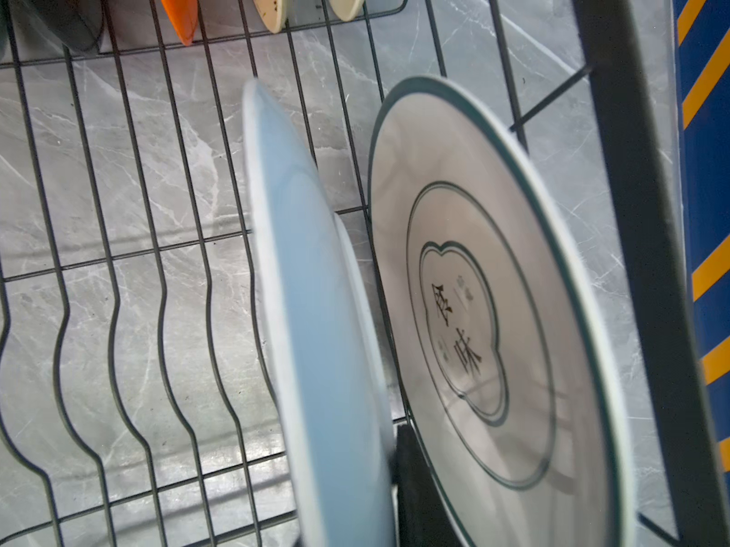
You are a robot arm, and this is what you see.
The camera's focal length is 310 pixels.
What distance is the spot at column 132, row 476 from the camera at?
Roughly 214 millimeters
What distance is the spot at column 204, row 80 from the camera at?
Roughly 216 millimeters
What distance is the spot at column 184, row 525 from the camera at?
Roughly 216 millimeters
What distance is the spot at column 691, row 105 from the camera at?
Roughly 286 millimeters
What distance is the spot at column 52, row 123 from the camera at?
Roughly 210 millimeters
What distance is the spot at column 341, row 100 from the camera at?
Roughly 223 millimeters
